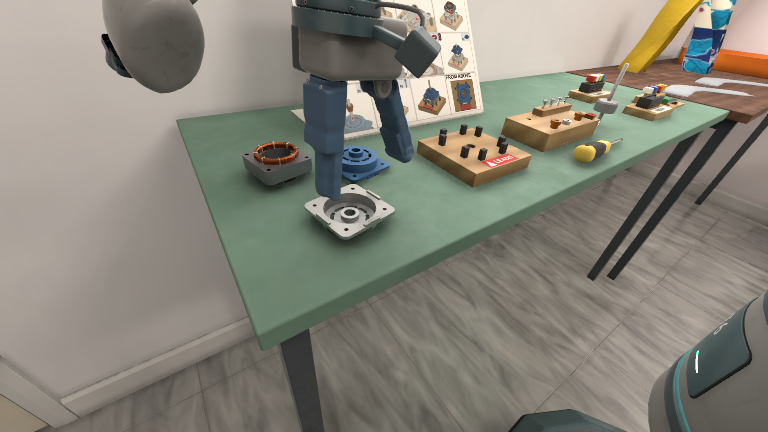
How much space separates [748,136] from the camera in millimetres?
1813

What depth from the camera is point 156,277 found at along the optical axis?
2.522ft

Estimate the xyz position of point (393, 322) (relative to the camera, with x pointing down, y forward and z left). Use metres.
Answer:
(0.406, 1.150, -0.036)

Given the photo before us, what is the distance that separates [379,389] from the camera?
955 mm

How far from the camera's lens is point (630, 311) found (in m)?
1.26

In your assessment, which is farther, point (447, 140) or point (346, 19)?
point (447, 140)

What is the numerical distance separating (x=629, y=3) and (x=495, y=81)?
883 millimetres

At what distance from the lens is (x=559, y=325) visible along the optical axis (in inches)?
46.72

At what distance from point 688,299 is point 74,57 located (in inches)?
84.03

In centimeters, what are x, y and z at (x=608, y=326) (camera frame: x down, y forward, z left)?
(43.9, 119.8, -89.3)

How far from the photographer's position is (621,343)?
1.14 meters

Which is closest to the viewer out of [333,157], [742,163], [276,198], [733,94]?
[333,157]

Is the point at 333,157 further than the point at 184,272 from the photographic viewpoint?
No

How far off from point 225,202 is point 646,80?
163.5 centimetres

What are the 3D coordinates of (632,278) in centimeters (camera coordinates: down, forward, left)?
(29.4, 141.9, -117.0)

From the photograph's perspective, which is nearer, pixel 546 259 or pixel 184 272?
pixel 184 272

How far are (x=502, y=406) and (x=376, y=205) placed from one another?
0.91 metres

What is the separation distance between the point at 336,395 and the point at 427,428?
0.939 feet

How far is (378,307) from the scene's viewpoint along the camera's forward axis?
3.937 ft

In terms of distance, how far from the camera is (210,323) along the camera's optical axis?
94.8cm

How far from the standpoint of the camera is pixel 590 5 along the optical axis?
118.1 centimetres

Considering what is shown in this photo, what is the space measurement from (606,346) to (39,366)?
5.613 ft

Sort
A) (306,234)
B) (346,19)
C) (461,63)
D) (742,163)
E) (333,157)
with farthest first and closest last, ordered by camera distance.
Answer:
(742,163) → (461,63) → (306,234) → (333,157) → (346,19)
